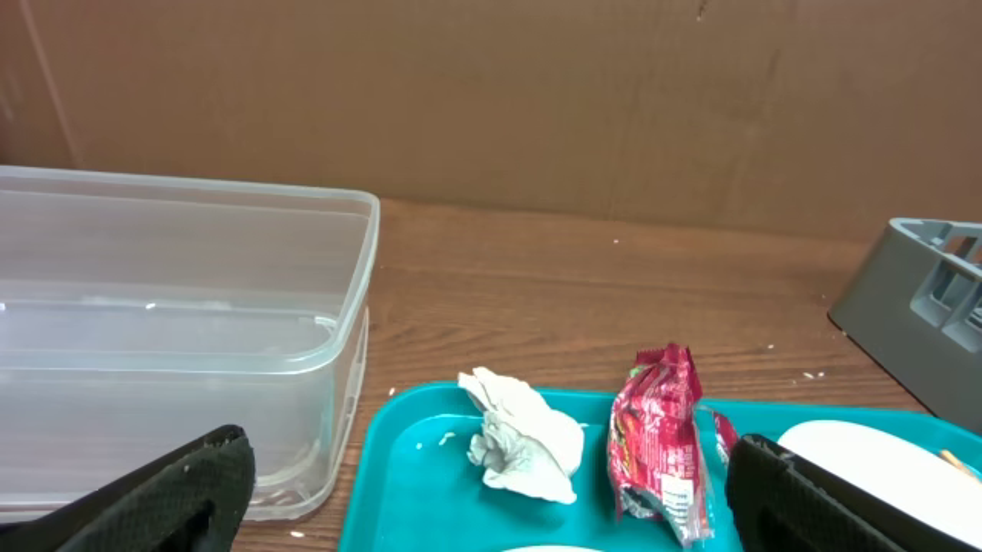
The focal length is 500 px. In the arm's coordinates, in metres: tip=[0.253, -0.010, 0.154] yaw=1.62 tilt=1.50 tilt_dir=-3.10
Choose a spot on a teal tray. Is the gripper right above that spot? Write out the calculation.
Teal tray: at (424, 506)
Spot straight below the gripper: below the picture
Offset right in the picture ≈ -0.015 m
Offset up in the picture ≈ 0.099 m
Picture right, in the arm's axes = (cos(yaw), sin(yaw)) = (cos(1.62), sin(1.62)) = (-0.049, 0.999)
Picture up, in the arm's axes = (-sin(yaw), cos(yaw)) = (-0.999, -0.049)
Move = offset right · picture right + offset up · picture up = -0.015 · (-0.049, 0.999) + 0.099 · (-0.999, -0.049) = (-0.098, -0.020) m
Target = tip + move = (0.253, -0.010) + (-0.098, -0.020) = (0.155, -0.030) m
Length of the move = √((-0.098)² + (-0.020)²) = 0.100 m
Lined up (within 0.02 m)? 0.100 ≥ 0.02, so no
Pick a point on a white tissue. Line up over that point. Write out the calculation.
White tissue: at (527, 446)
Spot straight below the gripper: below the picture
Offset right in the picture ≈ 0.035 m
Offset up in the picture ≈ 0.113 m
Picture right, in the arm's axes = (cos(yaw), sin(yaw)) = (cos(1.62), sin(1.62)) = (-0.049, 0.999)
Picture up, in the arm's axes = (-sin(yaw), cos(yaw)) = (-0.999, -0.049)
Move = offset right · picture right + offset up · picture up = 0.035 · (-0.049, 0.999) + 0.113 · (-0.999, -0.049) = (-0.115, 0.029) m
Target = tip + move = (0.253, -0.010) + (-0.115, 0.029) = (0.138, 0.019) m
Length of the move = √((-0.115)² + 0.029²) = 0.119 m
Already lined up (within 0.02 m)? 0.119 ≥ 0.02, so no
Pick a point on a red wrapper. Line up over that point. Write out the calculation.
Red wrapper: at (655, 465)
Spot straight below the gripper: below the picture
Offset right in the picture ≈ 0.112 m
Offset up in the picture ≈ 0.126 m
Picture right, in the arm's axes = (cos(yaw), sin(yaw)) = (cos(1.62), sin(1.62)) = (-0.049, 0.999)
Picture up, in the arm's axes = (-sin(yaw), cos(yaw)) = (-0.999, -0.049)
Move = offset right · picture right + offset up · picture up = 0.112 · (-0.049, 0.999) + 0.126 · (-0.999, -0.049) = (-0.131, 0.106) m
Target = tip + move = (0.253, -0.010) + (-0.131, 0.106) = (0.122, 0.096) m
Length of the move = √((-0.131)² + 0.106²) = 0.169 m
Already lined up (within 0.02 m)? 0.169 ≥ 0.02, so no
